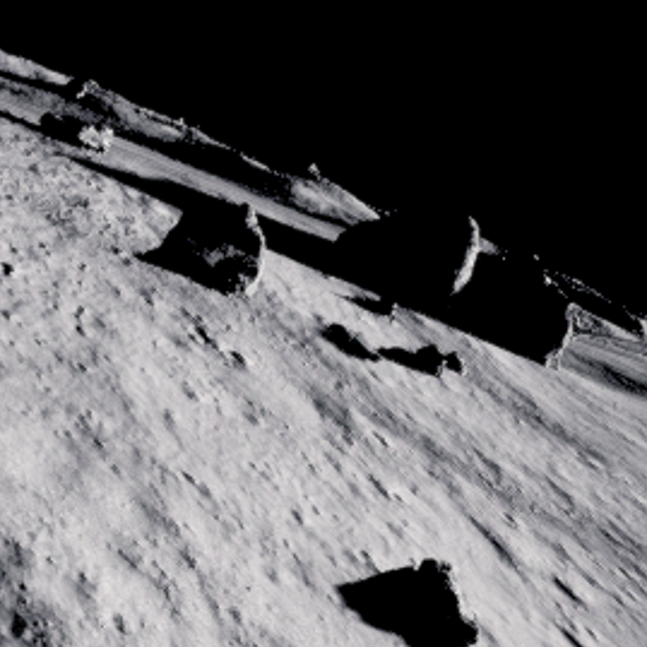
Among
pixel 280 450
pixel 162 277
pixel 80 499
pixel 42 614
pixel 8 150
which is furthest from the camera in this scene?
pixel 8 150

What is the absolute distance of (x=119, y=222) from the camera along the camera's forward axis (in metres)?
29.3

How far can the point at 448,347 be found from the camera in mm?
43528

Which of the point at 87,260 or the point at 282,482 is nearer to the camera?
the point at 282,482

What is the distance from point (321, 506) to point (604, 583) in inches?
373

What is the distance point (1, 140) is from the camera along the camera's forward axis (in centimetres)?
3170

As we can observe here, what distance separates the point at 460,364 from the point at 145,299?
2001 centimetres

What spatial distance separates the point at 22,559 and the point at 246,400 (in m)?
9.54

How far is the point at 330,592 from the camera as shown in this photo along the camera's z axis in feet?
42.6

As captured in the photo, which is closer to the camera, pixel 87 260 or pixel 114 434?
pixel 114 434

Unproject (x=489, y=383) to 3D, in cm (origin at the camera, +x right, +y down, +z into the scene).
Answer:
(909, 336, 4066)

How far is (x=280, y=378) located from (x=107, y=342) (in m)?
5.53

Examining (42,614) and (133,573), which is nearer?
(42,614)

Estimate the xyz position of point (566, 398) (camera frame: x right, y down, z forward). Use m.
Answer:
(16.09, 5.02, 48.55)

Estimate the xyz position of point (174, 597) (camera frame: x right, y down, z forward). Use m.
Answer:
(-1.96, 3.81, 10.93)

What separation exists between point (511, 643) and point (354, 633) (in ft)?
13.1

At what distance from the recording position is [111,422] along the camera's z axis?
14.9 metres

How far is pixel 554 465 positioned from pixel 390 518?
16176 mm

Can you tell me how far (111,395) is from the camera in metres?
16.0

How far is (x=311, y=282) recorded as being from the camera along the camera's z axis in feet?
127

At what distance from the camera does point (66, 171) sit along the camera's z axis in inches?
1269

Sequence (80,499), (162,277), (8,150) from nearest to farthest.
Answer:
(80,499) < (162,277) < (8,150)

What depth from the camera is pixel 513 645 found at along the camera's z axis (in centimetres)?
1421
